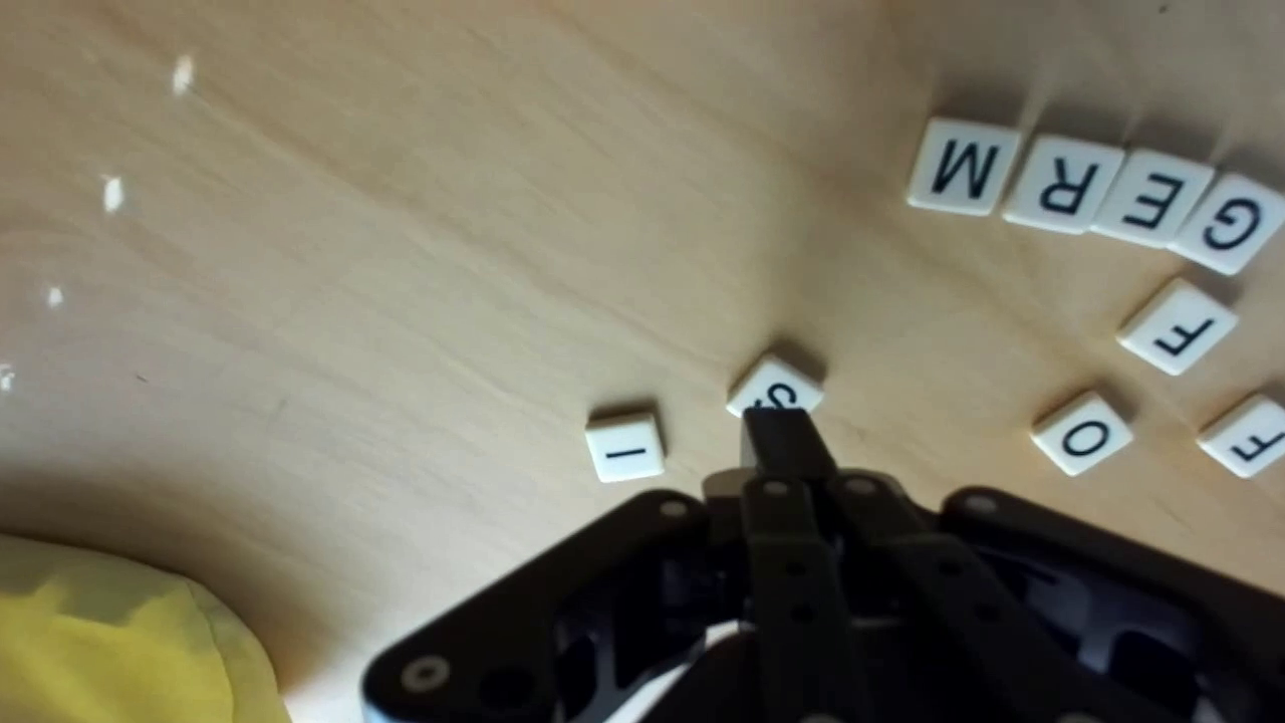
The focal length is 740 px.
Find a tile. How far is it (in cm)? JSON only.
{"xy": [966, 149], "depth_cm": 15.3}
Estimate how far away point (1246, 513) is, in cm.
20.3
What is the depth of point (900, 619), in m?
0.098
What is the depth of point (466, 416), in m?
0.196
